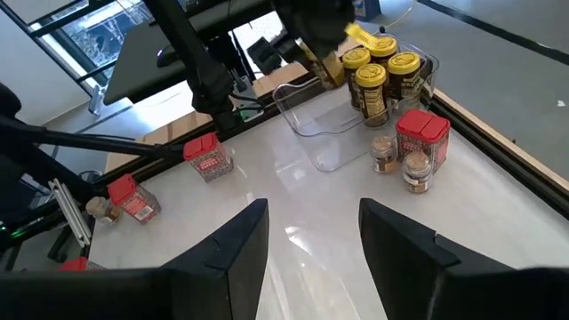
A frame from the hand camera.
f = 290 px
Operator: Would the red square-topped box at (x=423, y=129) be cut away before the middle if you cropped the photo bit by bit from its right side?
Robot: yes
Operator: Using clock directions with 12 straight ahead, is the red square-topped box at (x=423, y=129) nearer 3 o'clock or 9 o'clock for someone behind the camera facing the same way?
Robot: 3 o'clock
